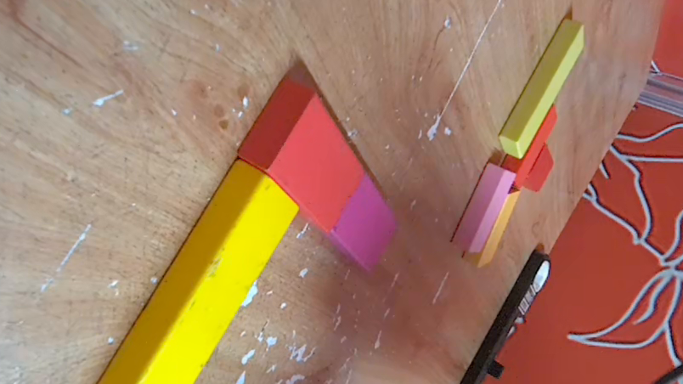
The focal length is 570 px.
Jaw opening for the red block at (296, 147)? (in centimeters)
I'd estimate 2.9 cm.
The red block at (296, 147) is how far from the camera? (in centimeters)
Its depth is about 19.1 cm.
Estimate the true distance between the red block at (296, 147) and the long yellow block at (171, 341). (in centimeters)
Best guess: 7.3 cm.
